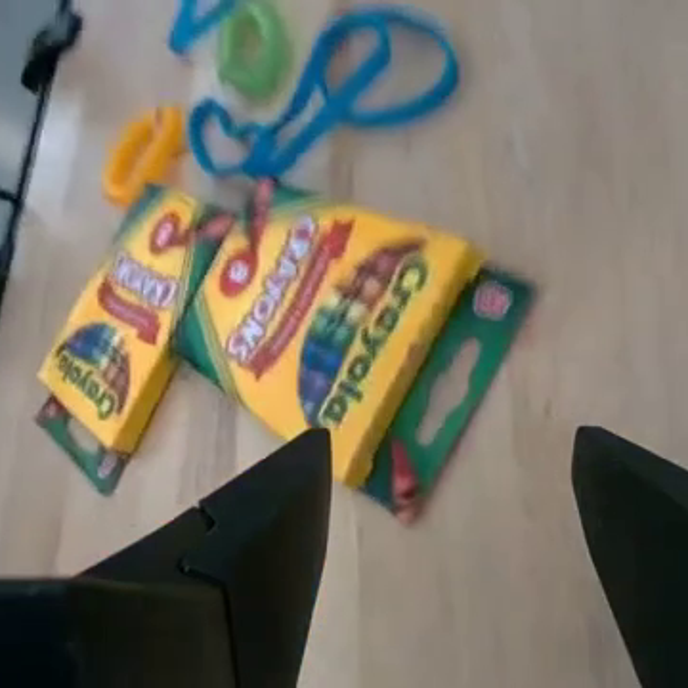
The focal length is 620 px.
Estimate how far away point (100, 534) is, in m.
0.23
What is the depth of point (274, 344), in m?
0.19
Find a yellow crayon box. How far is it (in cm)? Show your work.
Position in the image: (335, 283)
Endpoints: (262, 419), (372, 213)
Apparent span = √((372 − 262)² + (419 − 213)²) = 234 px
Real span ≈ 7.0 cm
Depth = focal length × real span ÷ apparent span = 620 × 7.0 ÷ 234 = 18.5 cm
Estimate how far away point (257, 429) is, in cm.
19.8
